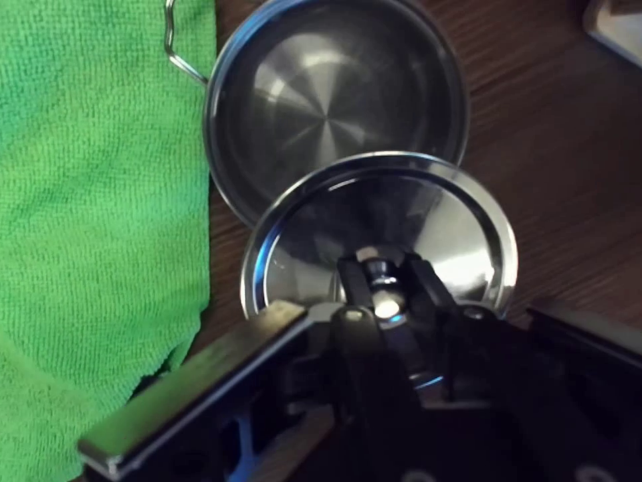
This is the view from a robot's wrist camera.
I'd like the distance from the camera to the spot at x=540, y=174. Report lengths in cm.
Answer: Roughly 22.9cm
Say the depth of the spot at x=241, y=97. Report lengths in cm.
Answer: Roughly 19.1cm
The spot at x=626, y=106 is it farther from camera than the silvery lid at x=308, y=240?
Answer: Yes
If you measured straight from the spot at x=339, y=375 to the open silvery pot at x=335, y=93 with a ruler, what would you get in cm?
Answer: Roughly 12.7cm
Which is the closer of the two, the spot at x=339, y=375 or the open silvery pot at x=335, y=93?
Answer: The spot at x=339, y=375
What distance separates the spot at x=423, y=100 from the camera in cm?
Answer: Roughly 20.2cm
